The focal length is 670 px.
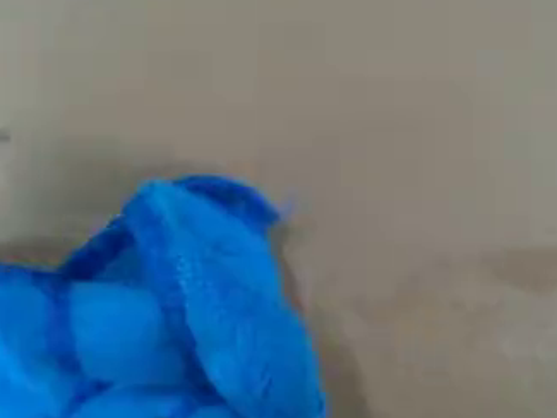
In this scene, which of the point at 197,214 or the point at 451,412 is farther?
the point at 451,412

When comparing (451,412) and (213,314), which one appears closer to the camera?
(213,314)

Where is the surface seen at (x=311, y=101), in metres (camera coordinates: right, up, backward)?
(0.007, 0.024, -0.150)

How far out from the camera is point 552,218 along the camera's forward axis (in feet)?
0.504

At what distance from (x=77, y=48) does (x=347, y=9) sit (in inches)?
2.34

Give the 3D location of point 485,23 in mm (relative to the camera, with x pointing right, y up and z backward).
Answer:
(46, 41, -145)

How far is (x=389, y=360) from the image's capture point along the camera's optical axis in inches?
6.38

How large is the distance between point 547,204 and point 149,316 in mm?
94

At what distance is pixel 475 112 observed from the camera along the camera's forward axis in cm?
14.9

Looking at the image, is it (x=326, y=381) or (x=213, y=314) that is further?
(x=326, y=381)

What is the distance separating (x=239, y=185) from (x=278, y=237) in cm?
1.6

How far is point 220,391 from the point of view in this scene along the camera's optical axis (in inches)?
5.04

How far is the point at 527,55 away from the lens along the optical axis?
14.6cm

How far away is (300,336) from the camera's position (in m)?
0.133

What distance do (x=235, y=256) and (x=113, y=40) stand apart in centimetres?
5.5

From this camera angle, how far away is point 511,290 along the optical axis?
158mm

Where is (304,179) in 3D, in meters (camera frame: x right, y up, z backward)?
(0.006, 0.007, -0.153)

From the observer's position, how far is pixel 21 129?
0.501 feet

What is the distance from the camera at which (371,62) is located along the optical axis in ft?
0.484

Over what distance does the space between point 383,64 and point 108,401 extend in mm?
95
